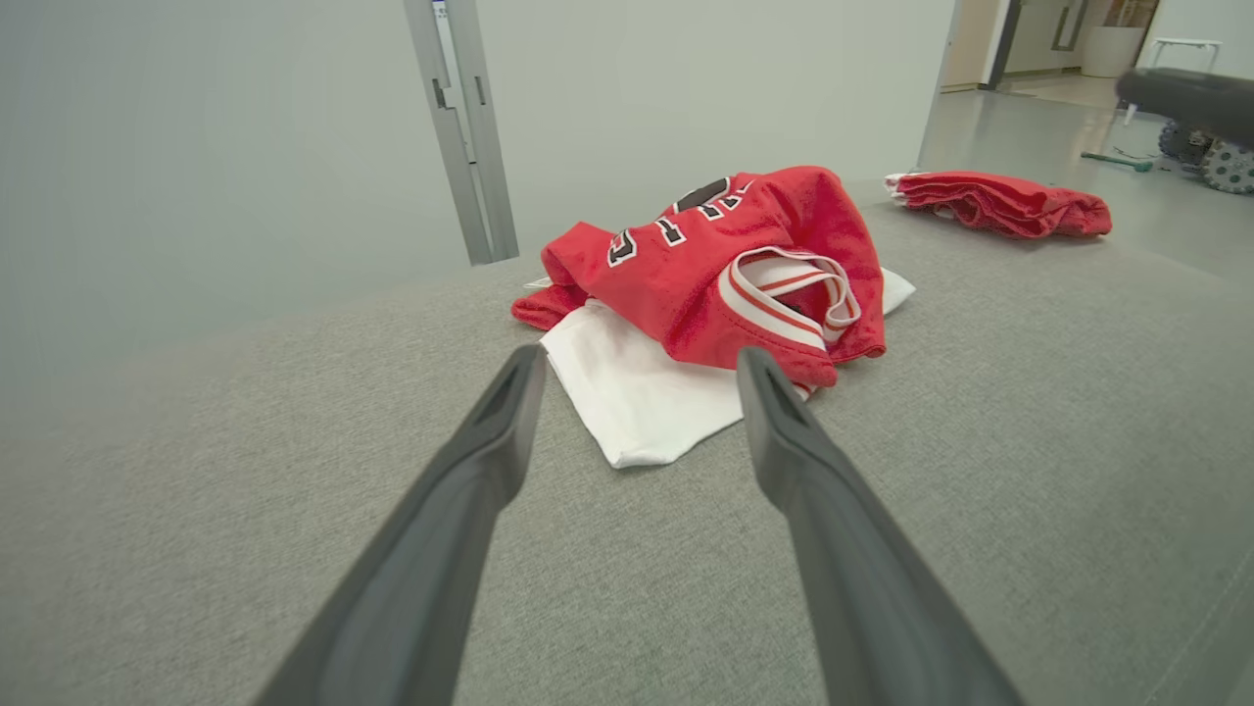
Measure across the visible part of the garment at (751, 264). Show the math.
True size ≈ 19.9 cm
Edge pixels: (571, 228), (881, 291)
Size in the image = √((881 - 571)² + (291 - 228)²) = 316 px
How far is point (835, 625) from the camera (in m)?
0.06
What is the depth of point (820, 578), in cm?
6.7
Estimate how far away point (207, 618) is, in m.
0.18
